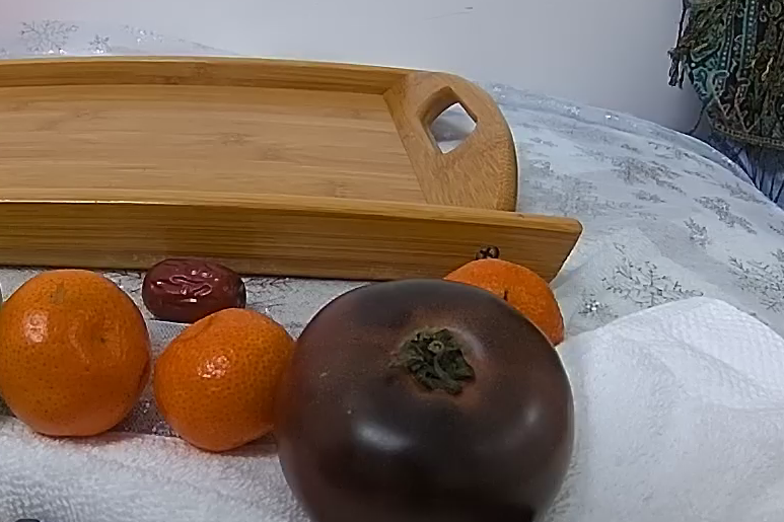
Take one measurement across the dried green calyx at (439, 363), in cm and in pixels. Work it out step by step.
Real size ≈ 1.5 cm
Endpoints: (411, 335), (463, 387)
Size in the image = √((463 - 411)² + (387 - 335)²) = 74 px
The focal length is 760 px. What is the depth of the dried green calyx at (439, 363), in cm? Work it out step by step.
Depth = focal length × real size / size in the image = 760 × 1.5 / 74 = 15.4 cm
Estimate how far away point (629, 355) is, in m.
0.21
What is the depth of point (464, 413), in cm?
14.0
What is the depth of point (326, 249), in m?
0.24
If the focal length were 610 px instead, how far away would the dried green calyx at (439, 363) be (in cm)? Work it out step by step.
Depth = focal length × real size / size in the image = 610 × 1.5 / 74 = 12.4 cm
